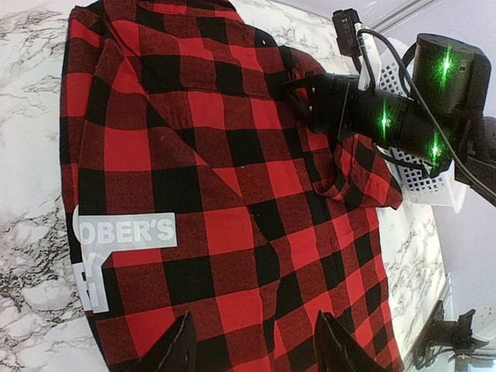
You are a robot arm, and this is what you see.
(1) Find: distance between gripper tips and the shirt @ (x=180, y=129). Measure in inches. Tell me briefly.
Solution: Distance from the fingertips to the shirt: 7.2 inches.
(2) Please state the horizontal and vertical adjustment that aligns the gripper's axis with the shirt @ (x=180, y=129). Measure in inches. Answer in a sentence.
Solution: It's 2.6 inches left and 1.7 inches up in the gripper's frame.
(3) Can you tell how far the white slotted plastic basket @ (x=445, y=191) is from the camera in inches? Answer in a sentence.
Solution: Along the camera's viewing axis, the white slotted plastic basket is 14.7 inches out.
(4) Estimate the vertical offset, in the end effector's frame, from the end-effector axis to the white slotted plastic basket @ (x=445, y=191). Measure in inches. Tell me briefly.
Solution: Go 2.7 inches down.
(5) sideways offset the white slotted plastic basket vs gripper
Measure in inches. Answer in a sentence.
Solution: The lateral offset of the white slotted plastic basket from the gripper fingertips is 13.2 inches right.
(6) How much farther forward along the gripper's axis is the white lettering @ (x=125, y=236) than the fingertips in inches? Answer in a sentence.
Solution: For the fingertips to be even with the white lettering @ (x=125, y=236), the arm must advance 3.3 inches.
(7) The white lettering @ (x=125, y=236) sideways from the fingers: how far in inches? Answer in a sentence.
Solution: The lateral shift required before the jaws line up with the white lettering @ (x=125, y=236) is 3.8 inches left.
